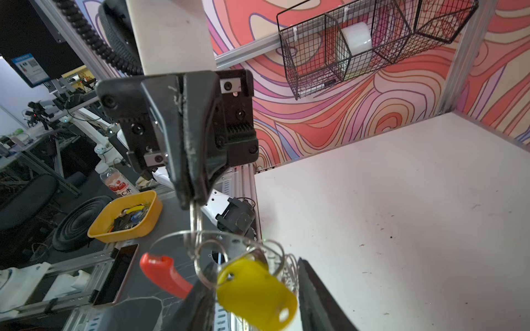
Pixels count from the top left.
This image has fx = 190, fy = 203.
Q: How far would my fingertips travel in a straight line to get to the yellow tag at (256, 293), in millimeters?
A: 16 mm.
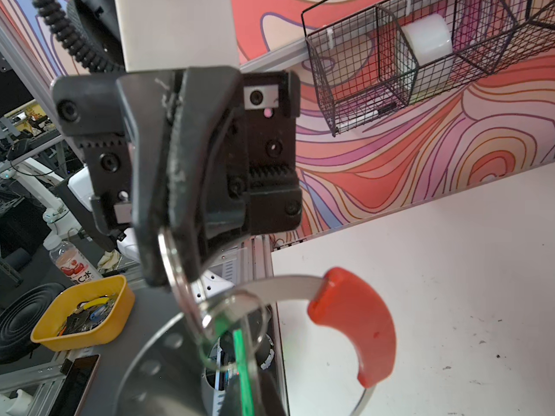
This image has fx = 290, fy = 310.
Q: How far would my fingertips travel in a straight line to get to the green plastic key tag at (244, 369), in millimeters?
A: 23 mm.
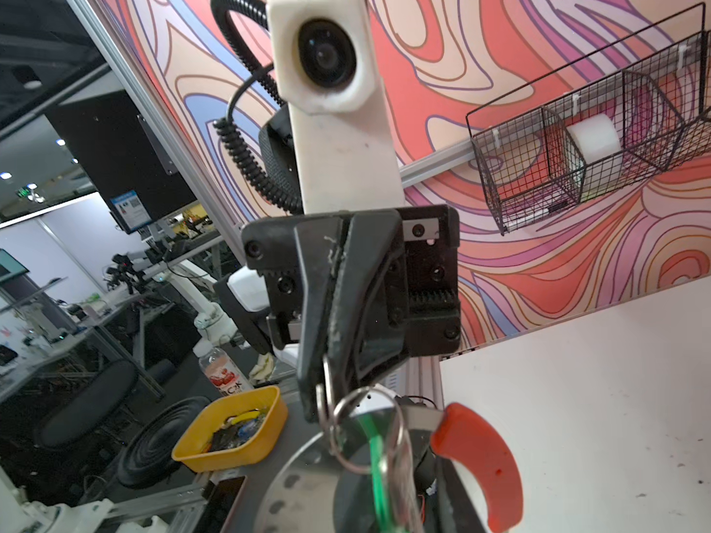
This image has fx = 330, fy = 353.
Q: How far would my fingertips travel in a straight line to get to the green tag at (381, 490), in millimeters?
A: 20 mm.
